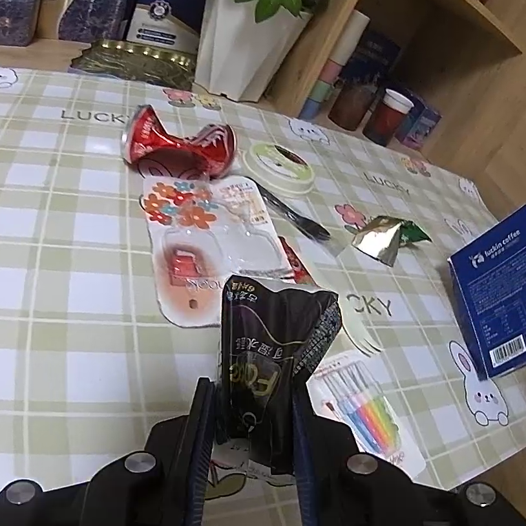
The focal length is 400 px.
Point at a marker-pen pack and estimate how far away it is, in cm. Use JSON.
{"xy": [358, 411], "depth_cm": 25.3}
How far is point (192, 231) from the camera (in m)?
0.311
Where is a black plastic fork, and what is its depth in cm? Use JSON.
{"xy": [293, 215], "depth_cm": 38.4}
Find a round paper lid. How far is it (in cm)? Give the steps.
Position in the image: (281, 166)
Endpoints: (249, 148), (309, 191)
Span in the image = sqrt((309 - 249)**2 + (191 - 148)**2) = 74 px
True span ~ 8.2 cm
Distance from the camera = focal length * true span / span in the image = 400 * 8.2 / 74 = 44.3 cm
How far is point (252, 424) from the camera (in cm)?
12.0
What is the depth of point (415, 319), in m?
0.360
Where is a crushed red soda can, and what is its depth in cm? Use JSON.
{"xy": [181, 143], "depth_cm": 32.0}
